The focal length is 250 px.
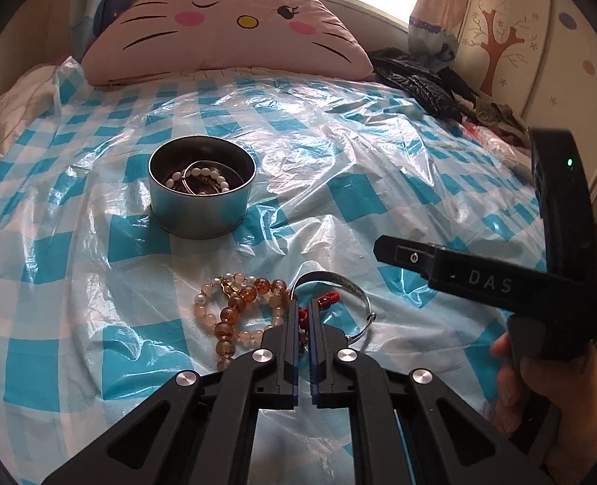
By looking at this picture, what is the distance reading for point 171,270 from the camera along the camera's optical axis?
0.163 meters

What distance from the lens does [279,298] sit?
167 mm

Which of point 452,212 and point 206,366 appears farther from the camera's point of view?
point 452,212

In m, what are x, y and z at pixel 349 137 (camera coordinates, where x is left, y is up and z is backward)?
(-0.078, 0.160, -0.345)

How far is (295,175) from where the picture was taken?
277 millimetres

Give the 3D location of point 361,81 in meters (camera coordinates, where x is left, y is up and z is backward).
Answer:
(-0.248, 0.635, -0.793)

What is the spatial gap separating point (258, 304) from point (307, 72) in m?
0.857

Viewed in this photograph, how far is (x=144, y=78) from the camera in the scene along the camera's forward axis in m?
0.536

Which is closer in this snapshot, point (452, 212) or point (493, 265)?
point (493, 265)

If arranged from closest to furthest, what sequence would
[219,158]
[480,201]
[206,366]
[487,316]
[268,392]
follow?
[268,392], [206,366], [487,316], [219,158], [480,201]

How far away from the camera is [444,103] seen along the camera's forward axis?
71.9cm

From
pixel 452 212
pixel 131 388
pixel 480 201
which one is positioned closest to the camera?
pixel 131 388

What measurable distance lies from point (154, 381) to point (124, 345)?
3.1cm

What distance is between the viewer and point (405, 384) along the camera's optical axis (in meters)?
0.063

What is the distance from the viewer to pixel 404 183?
0.923ft

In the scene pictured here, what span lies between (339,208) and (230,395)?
21.8 cm

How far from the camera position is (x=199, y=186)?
0.703ft

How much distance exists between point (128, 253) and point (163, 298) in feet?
0.172

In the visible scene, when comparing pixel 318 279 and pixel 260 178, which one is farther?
pixel 260 178

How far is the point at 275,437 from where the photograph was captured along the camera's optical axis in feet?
0.308

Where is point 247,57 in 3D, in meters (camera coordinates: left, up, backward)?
(0.170, 0.616, -0.631)

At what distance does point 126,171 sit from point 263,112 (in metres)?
0.308

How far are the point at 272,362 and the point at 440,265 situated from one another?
0.082m
